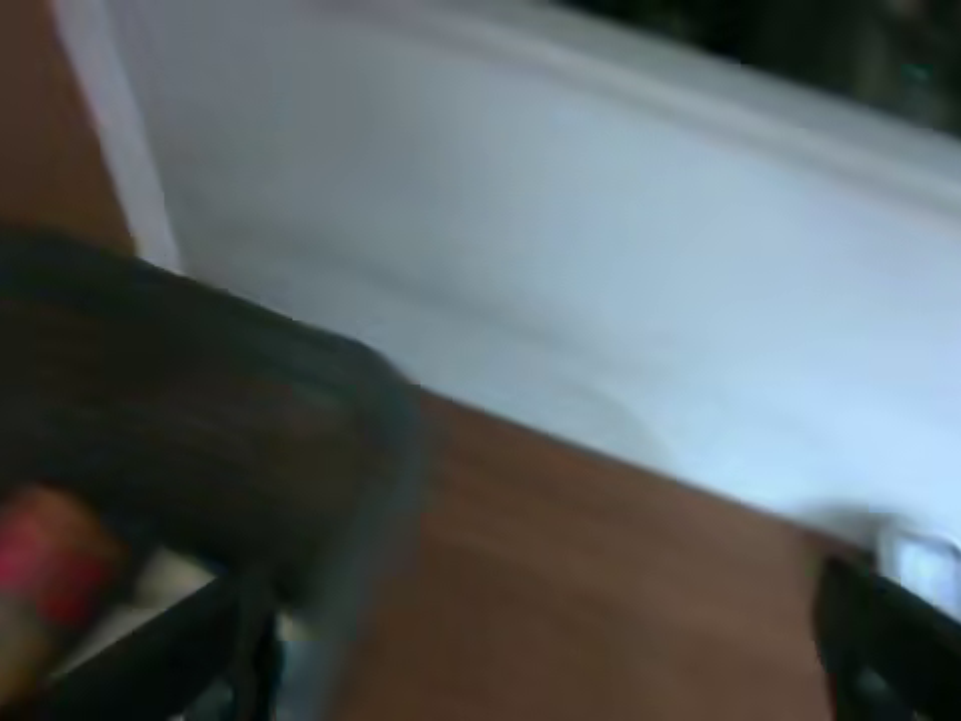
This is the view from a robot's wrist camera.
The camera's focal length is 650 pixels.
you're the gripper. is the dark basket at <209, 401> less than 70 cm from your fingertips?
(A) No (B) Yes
(B) Yes
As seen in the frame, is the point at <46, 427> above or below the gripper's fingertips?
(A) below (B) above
(B) above
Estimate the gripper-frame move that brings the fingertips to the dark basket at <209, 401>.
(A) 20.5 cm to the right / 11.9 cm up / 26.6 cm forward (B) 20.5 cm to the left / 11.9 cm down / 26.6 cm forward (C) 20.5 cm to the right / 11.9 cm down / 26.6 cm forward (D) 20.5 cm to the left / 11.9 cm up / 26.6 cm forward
(B) 20.5 cm to the left / 11.9 cm down / 26.6 cm forward
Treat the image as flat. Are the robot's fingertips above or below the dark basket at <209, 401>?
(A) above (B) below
(B) below
